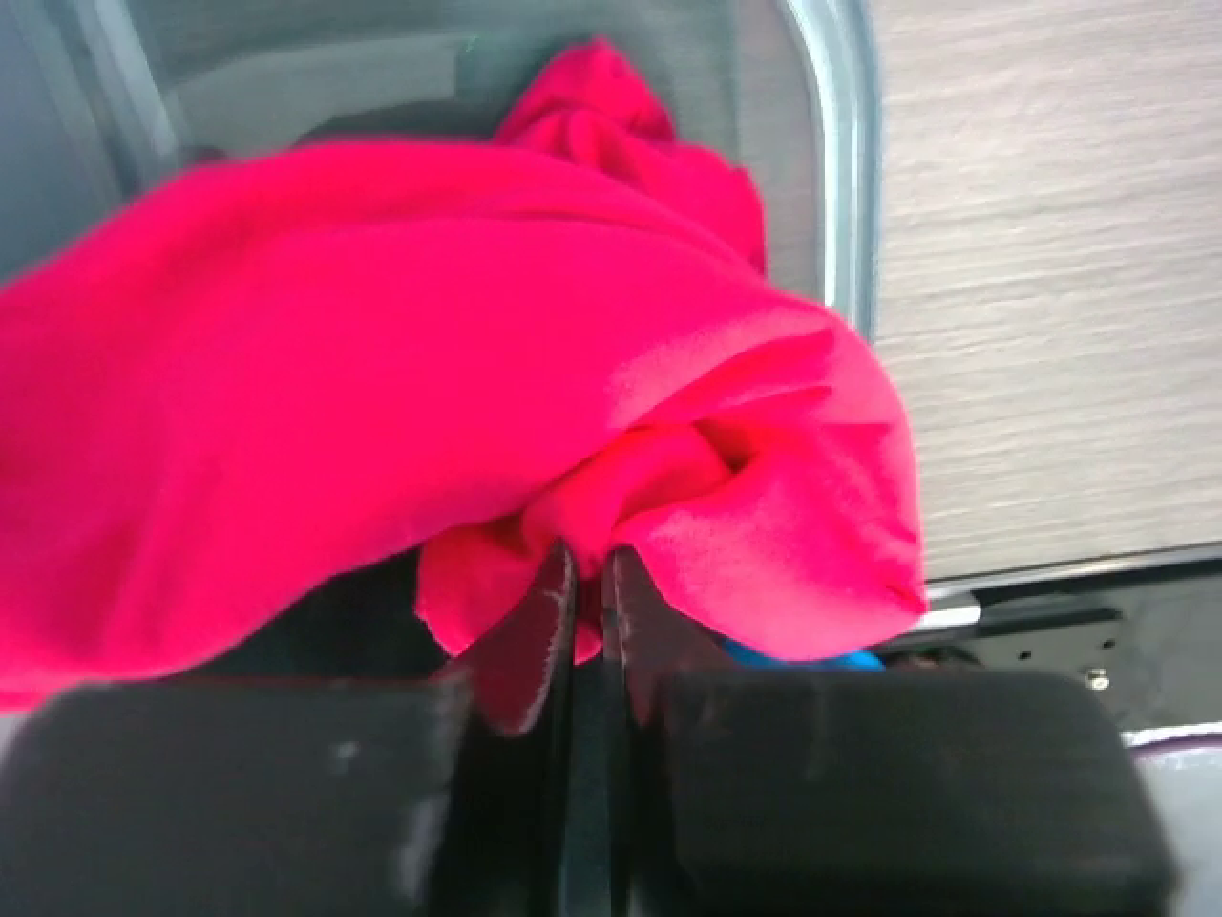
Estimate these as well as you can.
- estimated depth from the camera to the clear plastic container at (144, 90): 219 millimetres
